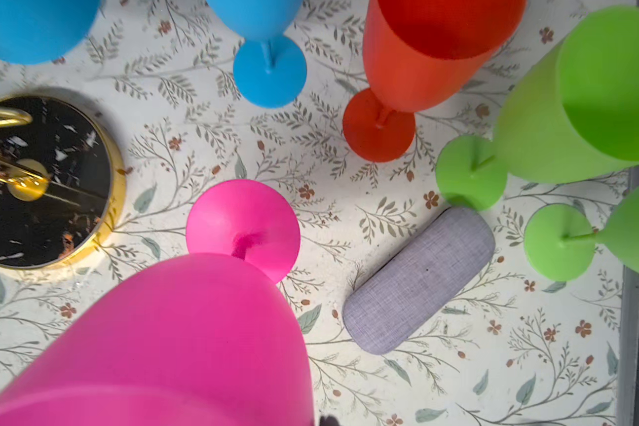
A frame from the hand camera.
If the right half of the photo were blacked out, could you still see the grey case @ (437, 263)? Answer: no
If the picture stays fixed, which way must the frame move to put the grey case @ (437, 263) in the centre, left or right? Answer: right
